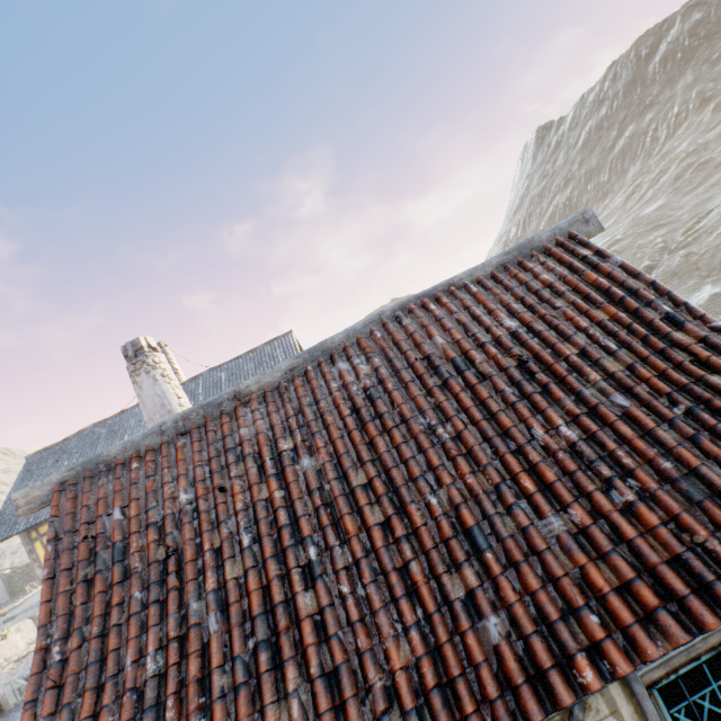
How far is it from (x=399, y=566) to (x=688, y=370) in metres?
3.28

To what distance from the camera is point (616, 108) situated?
255 ft

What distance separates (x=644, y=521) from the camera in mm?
2807

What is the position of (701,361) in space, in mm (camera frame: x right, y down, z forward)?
(3281, 5, 3471)

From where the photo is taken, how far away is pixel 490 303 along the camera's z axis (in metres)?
4.56

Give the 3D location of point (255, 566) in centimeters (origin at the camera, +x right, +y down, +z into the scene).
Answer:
(-99, 194, 340)

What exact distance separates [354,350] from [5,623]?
63.6 ft

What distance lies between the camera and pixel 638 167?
67188 mm

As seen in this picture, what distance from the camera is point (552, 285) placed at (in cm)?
450

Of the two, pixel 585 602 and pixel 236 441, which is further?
pixel 236 441

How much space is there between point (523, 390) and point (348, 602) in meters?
2.58

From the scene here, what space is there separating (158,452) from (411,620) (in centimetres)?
354

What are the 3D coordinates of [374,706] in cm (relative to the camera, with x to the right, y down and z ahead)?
(10, 245, 255)

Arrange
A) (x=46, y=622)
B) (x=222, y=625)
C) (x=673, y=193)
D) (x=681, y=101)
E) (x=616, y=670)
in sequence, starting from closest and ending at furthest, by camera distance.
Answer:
1. (x=616, y=670)
2. (x=222, y=625)
3. (x=46, y=622)
4. (x=673, y=193)
5. (x=681, y=101)

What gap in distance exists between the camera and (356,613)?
2926mm

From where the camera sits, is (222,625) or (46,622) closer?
(222,625)

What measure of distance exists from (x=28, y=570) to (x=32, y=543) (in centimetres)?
4071

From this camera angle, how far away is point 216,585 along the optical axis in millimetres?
3396

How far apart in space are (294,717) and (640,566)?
277cm

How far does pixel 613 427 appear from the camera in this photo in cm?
331

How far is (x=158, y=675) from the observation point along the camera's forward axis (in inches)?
121

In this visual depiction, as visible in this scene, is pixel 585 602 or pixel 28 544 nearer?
pixel 585 602

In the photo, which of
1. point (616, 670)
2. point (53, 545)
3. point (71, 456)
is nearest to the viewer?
point (616, 670)
